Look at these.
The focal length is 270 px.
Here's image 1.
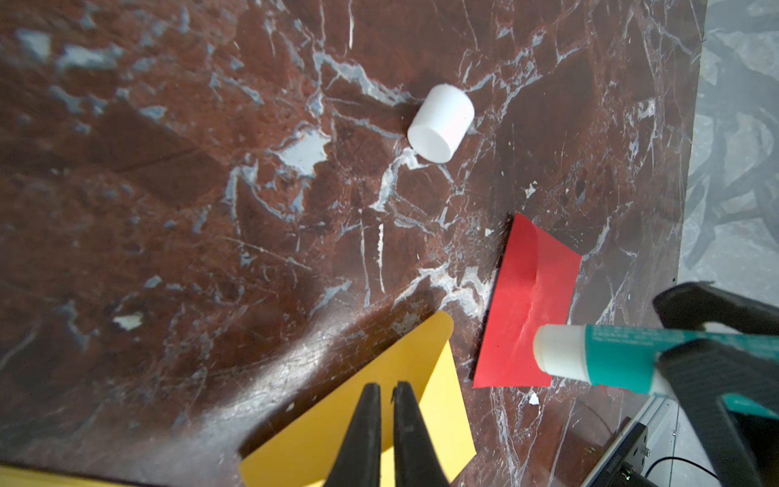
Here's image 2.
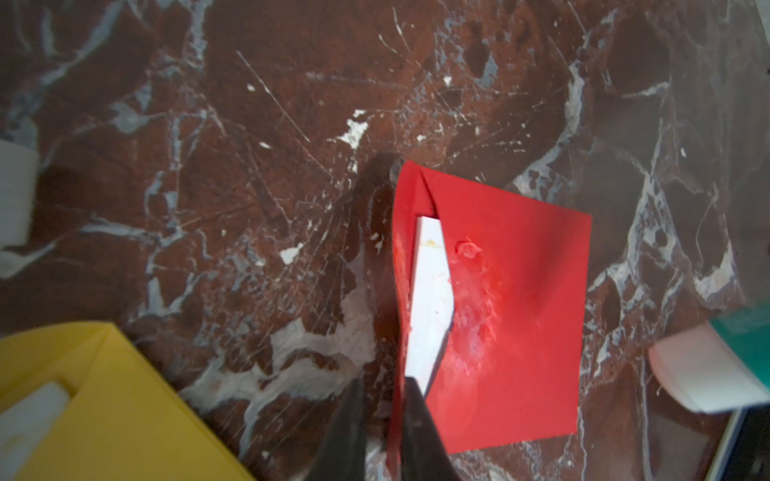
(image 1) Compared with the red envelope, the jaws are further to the left in the image.
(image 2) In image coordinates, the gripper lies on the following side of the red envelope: left.
